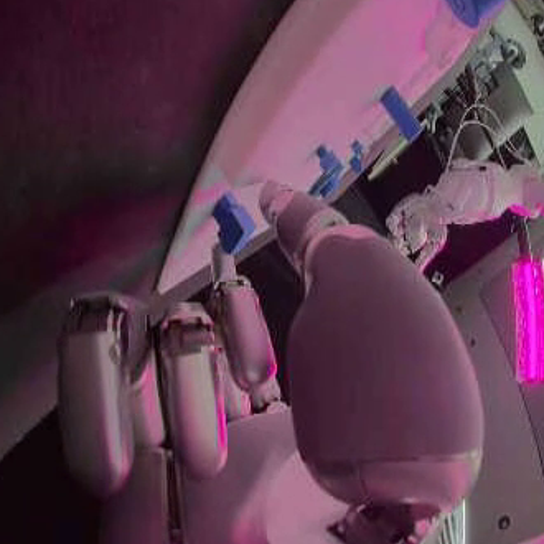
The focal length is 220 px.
**What's the camera depth reading for the surface at (149,223) in centimeters? Round it.**
11

**Estimate the distance from the camera to the surface at (196,126). I need it in centimeters. Round it.**
9

**Distance of the surface at (111,249) from the lens in centimeters? Round it.**
10

**What distance is the surface at (160,210) from the camera at in centimeters? Round it.**
11

**Tell me the distance from the camera to the surface at (203,126). I need it in centimeters. Round it.**
9

**Find the distance between the surface at (160,159) and the camera. I need it in centimeters. Round it.**
9

